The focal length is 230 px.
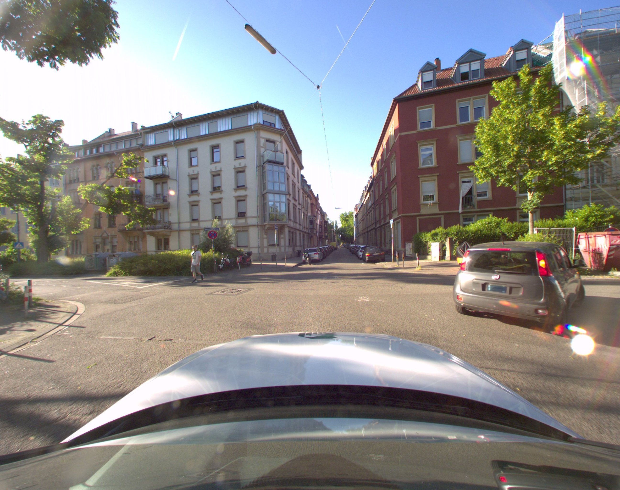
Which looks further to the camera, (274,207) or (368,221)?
(368,221)

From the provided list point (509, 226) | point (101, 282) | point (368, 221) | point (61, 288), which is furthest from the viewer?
point (368, 221)

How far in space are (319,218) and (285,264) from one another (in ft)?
162

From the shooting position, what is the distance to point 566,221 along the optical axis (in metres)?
14.9

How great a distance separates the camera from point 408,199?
21062 mm

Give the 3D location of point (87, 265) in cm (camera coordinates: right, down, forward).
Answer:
(-1784, 171, 1822)

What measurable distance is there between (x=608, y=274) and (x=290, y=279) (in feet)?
41.8

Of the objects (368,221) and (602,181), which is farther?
(368,221)

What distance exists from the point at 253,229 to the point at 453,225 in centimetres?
1947

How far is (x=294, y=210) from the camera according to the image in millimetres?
32803

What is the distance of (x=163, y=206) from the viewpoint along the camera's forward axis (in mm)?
28914

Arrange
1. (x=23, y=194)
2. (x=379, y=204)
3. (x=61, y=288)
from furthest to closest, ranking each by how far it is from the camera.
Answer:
(x=379, y=204) > (x=23, y=194) > (x=61, y=288)

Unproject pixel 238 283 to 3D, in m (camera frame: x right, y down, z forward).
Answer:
(-3.38, 1.76, 10.31)

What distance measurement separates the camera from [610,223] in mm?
13801

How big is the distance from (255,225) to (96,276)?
43.7 feet

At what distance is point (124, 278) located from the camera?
15.4 m

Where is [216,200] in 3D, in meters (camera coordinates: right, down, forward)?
(-11.28, -4.95, 26.75)

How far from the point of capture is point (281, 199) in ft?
87.1

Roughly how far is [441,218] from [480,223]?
12.2 ft

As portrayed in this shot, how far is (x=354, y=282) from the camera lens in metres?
9.18

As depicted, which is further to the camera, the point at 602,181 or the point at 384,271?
the point at 602,181

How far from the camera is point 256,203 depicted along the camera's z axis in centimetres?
2540

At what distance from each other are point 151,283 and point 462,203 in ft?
76.0
